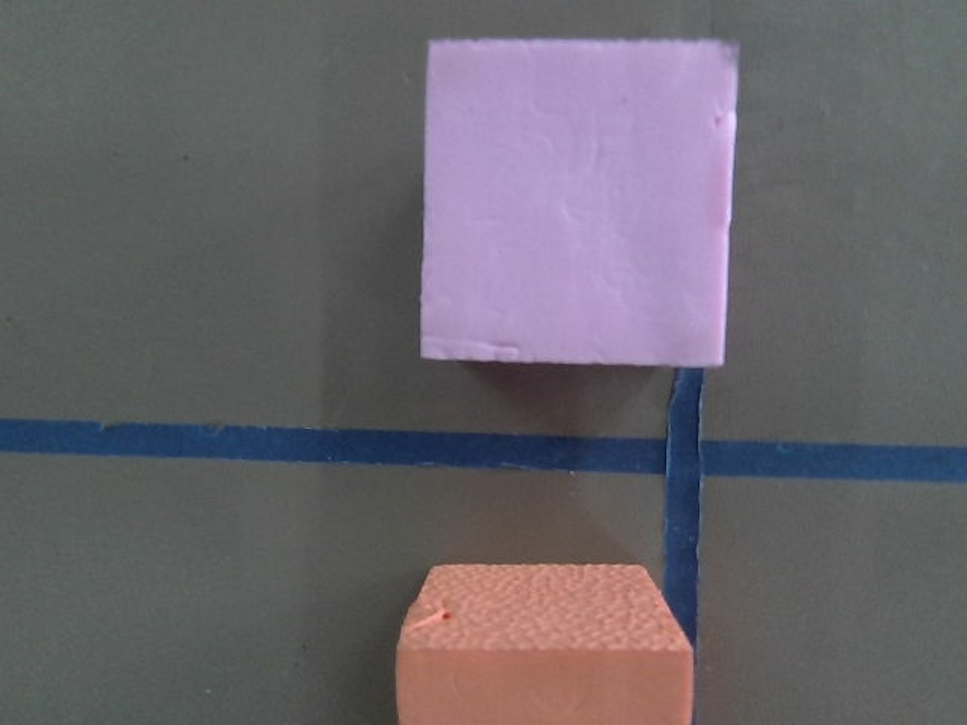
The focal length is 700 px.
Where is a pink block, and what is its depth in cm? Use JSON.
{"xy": [576, 206], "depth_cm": 13.7}
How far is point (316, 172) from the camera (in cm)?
19.9
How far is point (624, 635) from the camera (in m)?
0.145
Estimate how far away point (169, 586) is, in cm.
20.3
